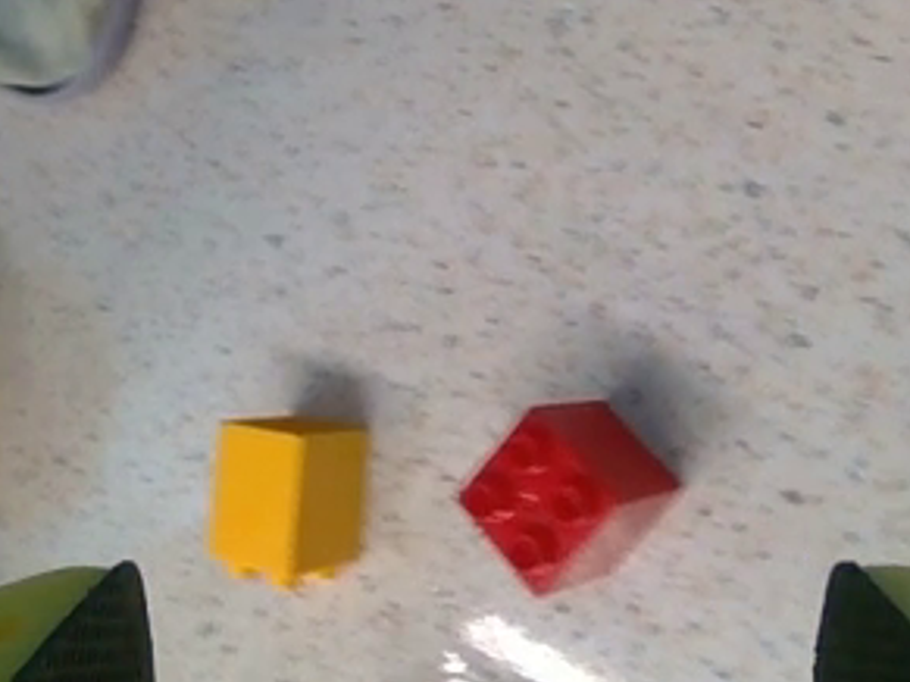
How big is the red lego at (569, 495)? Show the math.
True size ≈ 3.9 cm
Opposite edges: (509, 432), (620, 550)
Size in pixels = √((620 - 509)² + (550 - 432)²) = 162 px
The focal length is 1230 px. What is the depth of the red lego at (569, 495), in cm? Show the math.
Depth = focal length × true size / size in pixels = 1230 × 3.9 / 162 = 29.6 cm
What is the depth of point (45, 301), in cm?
44.3
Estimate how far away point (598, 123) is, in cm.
32.9
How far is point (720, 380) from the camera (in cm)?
30.3
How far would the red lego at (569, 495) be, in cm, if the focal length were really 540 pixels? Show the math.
Depth = focal length × true size / size in pixels = 540 × 3.9 / 162 = 13.0 cm
